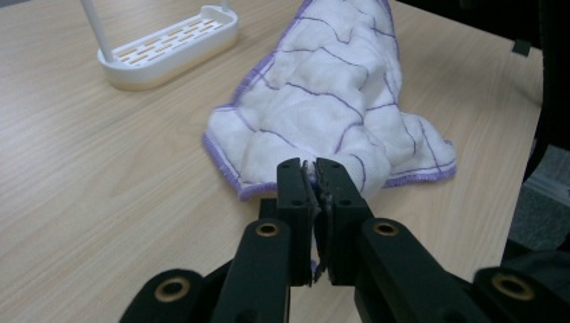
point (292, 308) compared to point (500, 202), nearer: Point (292, 308).
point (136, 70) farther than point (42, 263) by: 3.7 in.
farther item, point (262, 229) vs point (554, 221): Point (554, 221).
